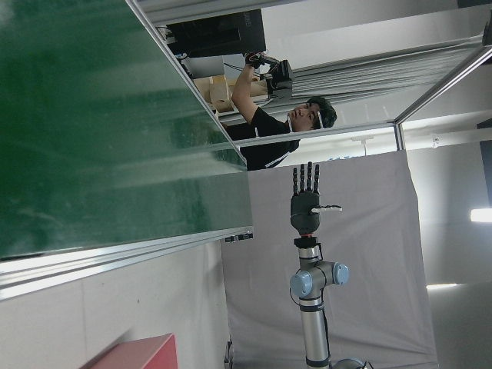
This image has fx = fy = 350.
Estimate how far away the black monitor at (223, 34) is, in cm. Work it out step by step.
Physical size ≈ 31.1 cm
Opposite edges: (176, 41), (263, 29)
Size in pixels = √((263 - 176)² + (41 - 29)²) = 88 px
Distance from the camera = focal length × physical size / size in pixels = 350 × 31.1 / 88 = 123.7 cm
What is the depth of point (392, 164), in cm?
167.4
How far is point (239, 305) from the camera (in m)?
1.703
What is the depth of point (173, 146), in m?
0.483
